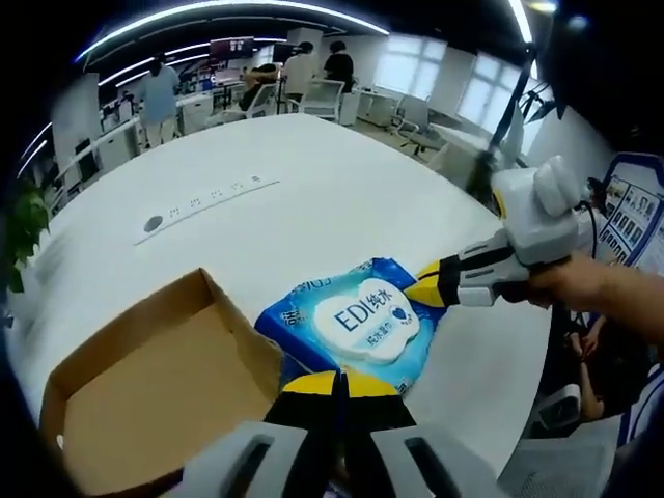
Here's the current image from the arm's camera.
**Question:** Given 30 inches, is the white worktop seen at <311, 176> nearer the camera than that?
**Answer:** Yes

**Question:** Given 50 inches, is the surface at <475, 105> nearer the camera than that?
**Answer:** No

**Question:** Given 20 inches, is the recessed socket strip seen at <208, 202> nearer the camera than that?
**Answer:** Yes

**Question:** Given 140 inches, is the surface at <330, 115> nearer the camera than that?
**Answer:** Yes

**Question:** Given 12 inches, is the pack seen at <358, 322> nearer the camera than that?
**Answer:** Yes

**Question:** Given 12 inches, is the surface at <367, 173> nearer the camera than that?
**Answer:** No

